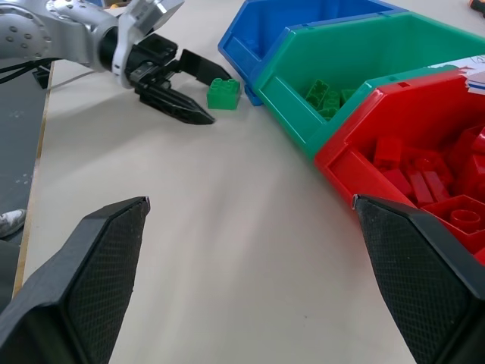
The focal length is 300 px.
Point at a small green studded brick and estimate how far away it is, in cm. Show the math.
Location: (224, 92)
Opposite edges: (208, 93), (239, 95)
Size in the image = √((239 − 208)² + (95 − 93)²) = 31 px
Actual size ≈ 3.5 cm
Distance = focal length × actual size / size in the image = 300 × 3.5 / 31 = 33.9 cm
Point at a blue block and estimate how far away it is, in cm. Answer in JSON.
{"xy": [261, 24], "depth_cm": 37.7}
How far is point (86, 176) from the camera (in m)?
0.27
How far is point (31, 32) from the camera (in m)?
0.28
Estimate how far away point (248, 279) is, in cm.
19.8
